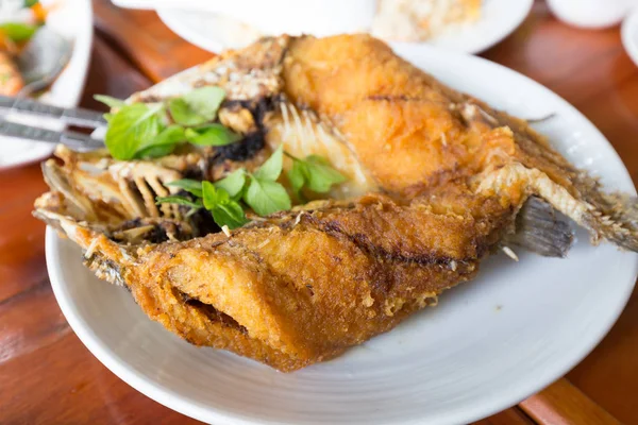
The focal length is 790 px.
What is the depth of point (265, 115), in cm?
38.7
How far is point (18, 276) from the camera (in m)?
0.39
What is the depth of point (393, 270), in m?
0.32
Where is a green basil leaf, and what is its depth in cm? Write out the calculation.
Pixel: (132, 130)
Endpoints: (110, 151), (156, 105)
Apparent size = sqrt((156 - 110)^2 + (151 - 105)^2) = 65 px
Real size ≈ 3.1 cm
Depth = focal length * real size / apparent size = 790 * 3.1 / 65 = 37.7 cm
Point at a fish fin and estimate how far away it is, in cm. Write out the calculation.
Pixel: (541, 230)
Endpoints: (517, 215), (570, 247)
Apparent size = sqrt((570 - 517)^2 + (247 - 215)^2) = 62 px
Real size ≈ 2.7 cm
Depth = focal length * real size / apparent size = 790 * 2.7 / 62 = 34.4 cm
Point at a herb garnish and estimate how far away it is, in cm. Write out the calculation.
Pixel: (255, 188)
Endpoints: (157, 201), (336, 171)
Apparent size = sqrt((336 - 157)^2 + (201 - 171)^2) = 181 px
Real size ≈ 8.3 cm
Depth = focal length * real size / apparent size = 790 * 8.3 / 181 = 36.2 cm
